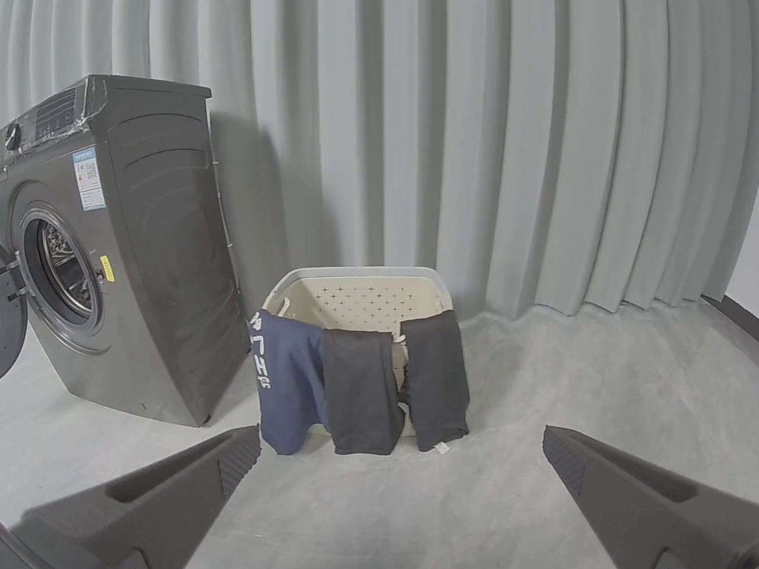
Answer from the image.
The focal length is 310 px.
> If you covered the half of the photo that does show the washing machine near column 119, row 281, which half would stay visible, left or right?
Right
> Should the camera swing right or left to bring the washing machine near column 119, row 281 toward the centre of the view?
Left
